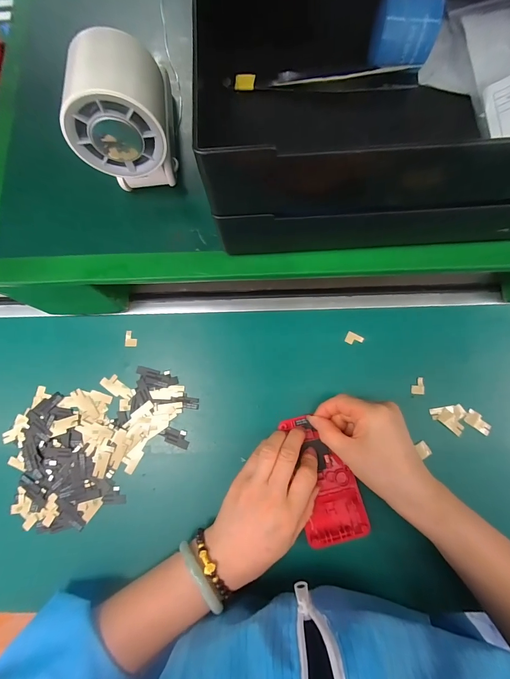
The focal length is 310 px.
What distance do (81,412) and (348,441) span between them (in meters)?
0.282

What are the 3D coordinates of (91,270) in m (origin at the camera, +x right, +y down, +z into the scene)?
(-0.136, -0.057, 0.259)

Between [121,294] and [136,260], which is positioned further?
[121,294]

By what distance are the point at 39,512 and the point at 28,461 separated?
2.11 inches

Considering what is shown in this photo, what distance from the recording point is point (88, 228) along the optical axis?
0.274 m

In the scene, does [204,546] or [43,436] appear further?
[43,436]

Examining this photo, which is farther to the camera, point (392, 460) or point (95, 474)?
point (95, 474)

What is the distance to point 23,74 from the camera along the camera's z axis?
29.0 cm

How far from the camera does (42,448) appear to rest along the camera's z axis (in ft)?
1.085

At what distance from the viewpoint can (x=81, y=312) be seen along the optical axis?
0.338 meters

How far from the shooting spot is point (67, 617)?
0.270 meters

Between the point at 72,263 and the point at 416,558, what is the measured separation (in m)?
0.422

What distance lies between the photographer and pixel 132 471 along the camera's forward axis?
33.0 centimetres

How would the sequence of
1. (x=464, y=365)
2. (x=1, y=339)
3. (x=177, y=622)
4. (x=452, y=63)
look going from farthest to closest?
(x=1, y=339)
(x=464, y=365)
(x=177, y=622)
(x=452, y=63)

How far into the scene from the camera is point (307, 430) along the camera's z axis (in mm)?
327

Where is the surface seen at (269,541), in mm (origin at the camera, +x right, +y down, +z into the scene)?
(13, 171, 265)

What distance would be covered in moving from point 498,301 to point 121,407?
439 millimetres

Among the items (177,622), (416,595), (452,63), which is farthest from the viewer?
(416,595)

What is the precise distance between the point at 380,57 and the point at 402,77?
0.095 feet

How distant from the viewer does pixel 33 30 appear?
306 millimetres

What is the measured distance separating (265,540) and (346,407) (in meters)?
0.136

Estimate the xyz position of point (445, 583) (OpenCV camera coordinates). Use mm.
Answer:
(180, 231, 295)

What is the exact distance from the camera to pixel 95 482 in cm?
32.7
